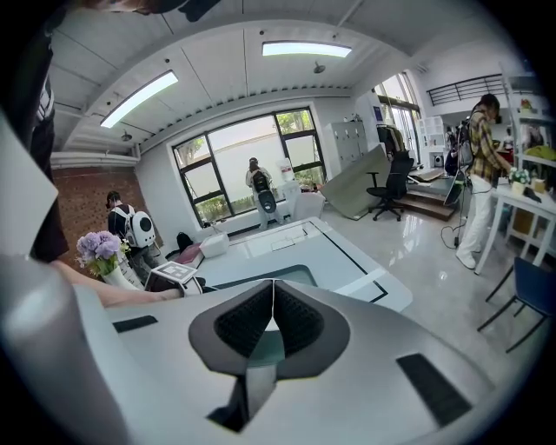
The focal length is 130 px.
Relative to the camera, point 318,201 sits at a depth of 2.9 feet.
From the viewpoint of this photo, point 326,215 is 8.8 feet away.
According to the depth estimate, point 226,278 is 1.4 feet from the camera.
